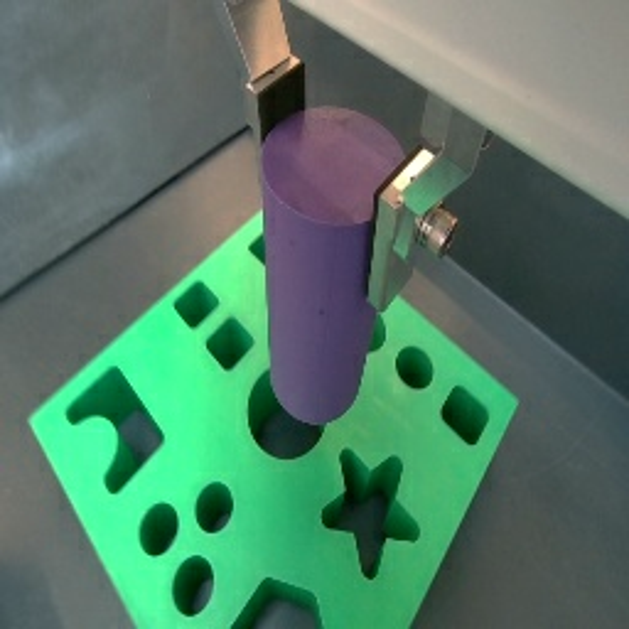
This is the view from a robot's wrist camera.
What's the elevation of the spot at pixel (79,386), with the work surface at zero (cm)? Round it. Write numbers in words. Five centimetres.
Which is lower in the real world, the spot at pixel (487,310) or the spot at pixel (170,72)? The spot at pixel (487,310).
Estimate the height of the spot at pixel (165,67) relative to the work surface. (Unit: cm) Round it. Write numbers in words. Six centimetres.
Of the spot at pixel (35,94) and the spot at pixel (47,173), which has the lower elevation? The spot at pixel (47,173).
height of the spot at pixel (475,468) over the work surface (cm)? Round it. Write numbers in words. Five centimetres.
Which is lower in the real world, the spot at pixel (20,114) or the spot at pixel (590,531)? The spot at pixel (590,531).
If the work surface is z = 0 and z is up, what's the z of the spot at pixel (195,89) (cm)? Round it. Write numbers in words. Four centimetres.
